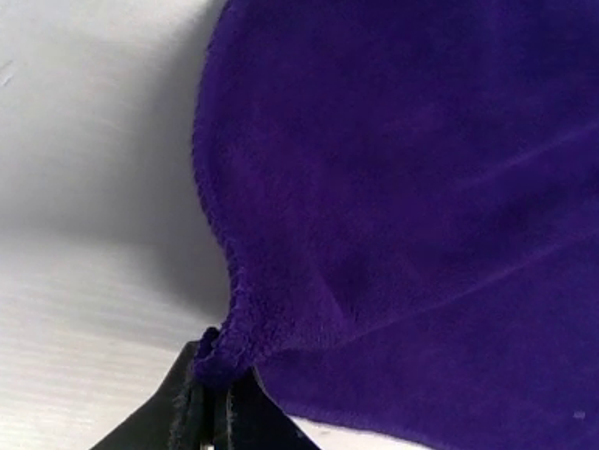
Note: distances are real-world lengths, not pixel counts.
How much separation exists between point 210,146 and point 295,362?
8.6 cm

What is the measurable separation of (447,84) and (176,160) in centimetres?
8.2

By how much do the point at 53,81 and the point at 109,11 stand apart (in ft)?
0.072

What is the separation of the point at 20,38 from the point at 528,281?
195 mm

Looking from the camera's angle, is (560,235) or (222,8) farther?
(560,235)

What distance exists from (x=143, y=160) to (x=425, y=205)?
0.301 feet

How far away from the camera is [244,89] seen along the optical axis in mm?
163

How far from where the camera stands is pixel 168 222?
175mm

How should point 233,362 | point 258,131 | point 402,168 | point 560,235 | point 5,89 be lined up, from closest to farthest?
1. point 233,362
2. point 5,89
3. point 258,131
4. point 402,168
5. point 560,235

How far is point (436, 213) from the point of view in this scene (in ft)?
0.665

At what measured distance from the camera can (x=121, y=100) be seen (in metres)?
0.155

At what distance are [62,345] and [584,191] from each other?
183 millimetres

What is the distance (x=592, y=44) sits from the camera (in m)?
0.190

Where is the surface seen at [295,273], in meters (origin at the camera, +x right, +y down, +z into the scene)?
(-0.001, 0.015, 0.185)

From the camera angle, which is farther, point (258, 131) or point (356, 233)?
point (356, 233)

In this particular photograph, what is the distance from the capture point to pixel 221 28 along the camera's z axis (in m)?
0.154

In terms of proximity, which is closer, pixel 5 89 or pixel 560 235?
pixel 5 89

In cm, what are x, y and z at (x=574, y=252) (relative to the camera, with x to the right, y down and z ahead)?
(10.6, 1.1, 24.1)

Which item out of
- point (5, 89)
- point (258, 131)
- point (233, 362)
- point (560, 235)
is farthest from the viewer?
point (560, 235)

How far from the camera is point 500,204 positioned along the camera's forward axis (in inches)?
8.21

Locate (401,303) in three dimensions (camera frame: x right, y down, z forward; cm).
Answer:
(3.5, 2.7, 21.0)

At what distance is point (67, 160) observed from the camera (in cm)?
15.6

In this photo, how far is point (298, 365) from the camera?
0.695 ft
